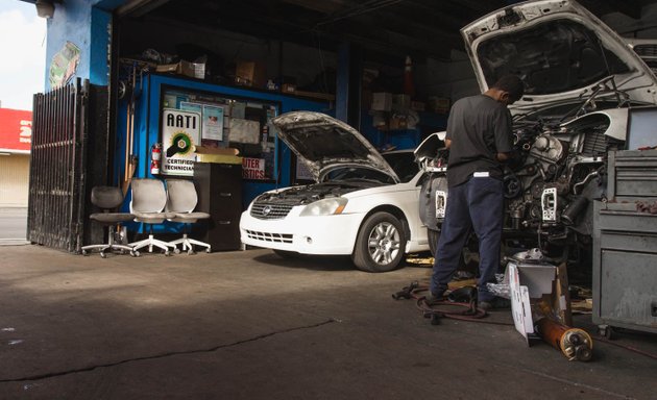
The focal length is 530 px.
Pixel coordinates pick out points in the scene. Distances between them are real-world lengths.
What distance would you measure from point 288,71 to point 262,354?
8.69 meters

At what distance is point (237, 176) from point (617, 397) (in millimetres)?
6834

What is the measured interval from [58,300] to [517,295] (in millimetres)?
3635

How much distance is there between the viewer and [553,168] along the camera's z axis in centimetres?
462

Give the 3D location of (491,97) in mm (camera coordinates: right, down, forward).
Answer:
(1350, -850, 4367)

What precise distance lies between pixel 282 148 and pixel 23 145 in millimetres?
18762

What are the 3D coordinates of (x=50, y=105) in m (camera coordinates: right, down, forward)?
(-4.41, -1.50, 8.38)

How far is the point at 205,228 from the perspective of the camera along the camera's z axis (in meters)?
8.37

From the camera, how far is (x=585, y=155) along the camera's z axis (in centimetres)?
443

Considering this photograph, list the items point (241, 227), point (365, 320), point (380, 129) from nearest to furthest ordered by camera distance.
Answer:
1. point (365, 320)
2. point (241, 227)
3. point (380, 129)

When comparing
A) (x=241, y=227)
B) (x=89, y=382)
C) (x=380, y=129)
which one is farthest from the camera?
(x=380, y=129)

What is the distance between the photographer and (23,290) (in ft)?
15.9

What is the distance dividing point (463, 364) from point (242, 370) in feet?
4.07

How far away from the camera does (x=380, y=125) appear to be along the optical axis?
10.9m

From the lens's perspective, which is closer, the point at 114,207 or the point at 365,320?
the point at 365,320

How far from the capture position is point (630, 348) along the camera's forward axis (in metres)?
3.34

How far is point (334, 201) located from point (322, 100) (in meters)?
4.77

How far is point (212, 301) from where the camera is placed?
4.55 meters

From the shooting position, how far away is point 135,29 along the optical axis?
8.98 metres

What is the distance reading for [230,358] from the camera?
3.00m

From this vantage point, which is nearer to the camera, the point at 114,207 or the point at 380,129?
the point at 114,207

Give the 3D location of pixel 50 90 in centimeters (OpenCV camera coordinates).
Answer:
(-473, -187, 898)

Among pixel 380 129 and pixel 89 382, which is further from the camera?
pixel 380 129
